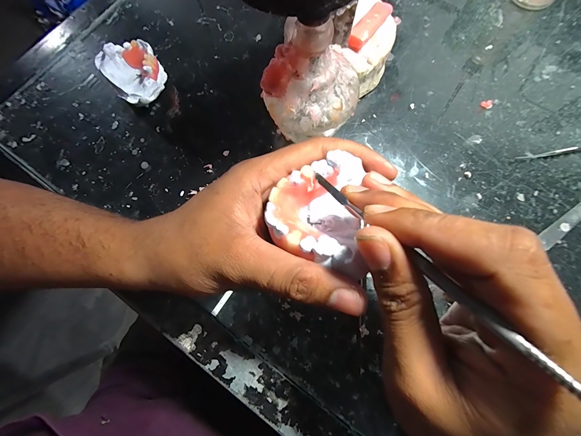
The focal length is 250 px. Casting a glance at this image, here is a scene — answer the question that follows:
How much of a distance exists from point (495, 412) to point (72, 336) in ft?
4.235

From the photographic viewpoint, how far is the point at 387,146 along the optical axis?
0.774ft

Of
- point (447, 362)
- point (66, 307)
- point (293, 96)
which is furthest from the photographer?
point (66, 307)

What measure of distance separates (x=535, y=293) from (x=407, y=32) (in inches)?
11.83

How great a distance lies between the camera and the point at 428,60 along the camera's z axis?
261 mm

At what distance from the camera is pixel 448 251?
8.2 centimetres

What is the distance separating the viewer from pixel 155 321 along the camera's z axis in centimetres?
20.4

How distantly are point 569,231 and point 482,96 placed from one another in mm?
142

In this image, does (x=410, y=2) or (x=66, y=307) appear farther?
(x=66, y=307)

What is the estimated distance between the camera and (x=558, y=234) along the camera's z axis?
209mm

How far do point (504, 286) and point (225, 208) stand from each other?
11.7 centimetres

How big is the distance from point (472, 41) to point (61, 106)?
42.6cm

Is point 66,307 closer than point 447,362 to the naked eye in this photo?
No

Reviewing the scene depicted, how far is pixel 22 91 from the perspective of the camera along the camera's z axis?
263 millimetres

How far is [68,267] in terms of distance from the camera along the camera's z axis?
152mm

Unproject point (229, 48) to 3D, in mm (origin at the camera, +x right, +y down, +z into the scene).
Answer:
(-65, -179, 270)

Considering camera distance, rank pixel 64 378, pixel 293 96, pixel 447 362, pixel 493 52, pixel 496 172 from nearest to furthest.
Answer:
pixel 447 362 → pixel 293 96 → pixel 496 172 → pixel 493 52 → pixel 64 378

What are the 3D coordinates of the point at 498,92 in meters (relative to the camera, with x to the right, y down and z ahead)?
(0.203, -0.122, 0.248)

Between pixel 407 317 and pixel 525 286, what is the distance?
0.038 meters

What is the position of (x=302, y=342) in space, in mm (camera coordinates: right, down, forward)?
(9, 95, 195)

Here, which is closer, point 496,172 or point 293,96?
point 293,96

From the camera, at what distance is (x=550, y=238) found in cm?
20.9

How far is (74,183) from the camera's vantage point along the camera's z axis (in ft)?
0.771
